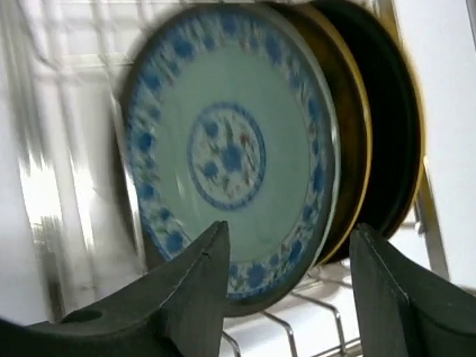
[request] Along the approach axis, how far is the amber plate located at (352, 151) ahead of the jaws? Answer 'skip' if you can't see it.
[reply] Approx. 5.5 cm.
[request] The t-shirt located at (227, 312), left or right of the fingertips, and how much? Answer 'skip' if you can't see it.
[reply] skip
[request] Locate a pale blue plate with one point. Answer 'skip' if you can't see it.
[reply] (228, 157)
